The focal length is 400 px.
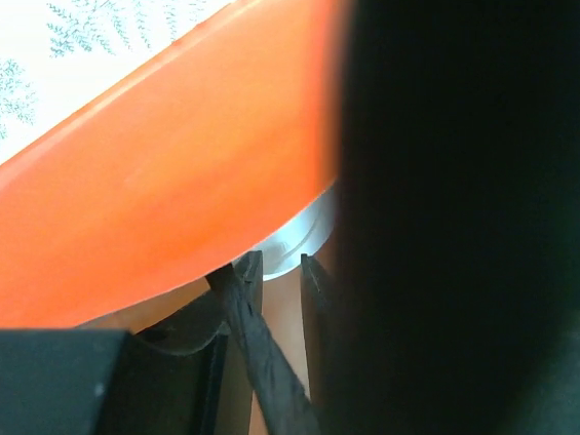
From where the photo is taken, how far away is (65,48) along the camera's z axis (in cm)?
25.7

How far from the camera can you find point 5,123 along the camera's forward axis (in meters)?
0.253

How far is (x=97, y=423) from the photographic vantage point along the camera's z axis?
0.028 metres

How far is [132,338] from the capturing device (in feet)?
0.112

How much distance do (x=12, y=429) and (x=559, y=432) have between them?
0.039 metres

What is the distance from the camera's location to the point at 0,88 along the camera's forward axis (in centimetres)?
24.7

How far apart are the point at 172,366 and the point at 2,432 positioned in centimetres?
1.6

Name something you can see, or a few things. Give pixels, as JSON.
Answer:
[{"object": "dark band", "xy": [267, 376]}]

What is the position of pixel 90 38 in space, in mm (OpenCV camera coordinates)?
(-133, -119, 263)

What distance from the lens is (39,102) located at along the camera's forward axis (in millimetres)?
258

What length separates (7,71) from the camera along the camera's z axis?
0.808 feet

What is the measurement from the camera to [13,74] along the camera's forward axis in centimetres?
24.8

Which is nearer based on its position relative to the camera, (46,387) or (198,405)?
(46,387)

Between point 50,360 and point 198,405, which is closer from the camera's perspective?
point 50,360

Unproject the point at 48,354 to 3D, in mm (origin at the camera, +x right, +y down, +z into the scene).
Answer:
(-19, 11, 31)
